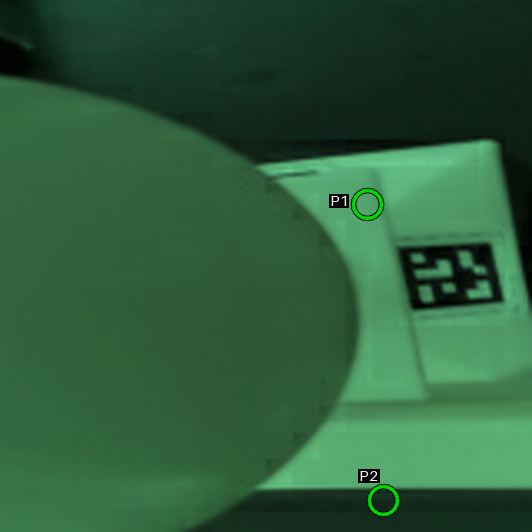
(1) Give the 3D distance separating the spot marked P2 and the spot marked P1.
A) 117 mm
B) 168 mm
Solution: A) 117 mm
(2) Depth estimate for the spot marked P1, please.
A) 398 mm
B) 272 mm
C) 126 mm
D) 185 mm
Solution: C) 126 mm
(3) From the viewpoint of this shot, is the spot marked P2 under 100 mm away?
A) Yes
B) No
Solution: B) No
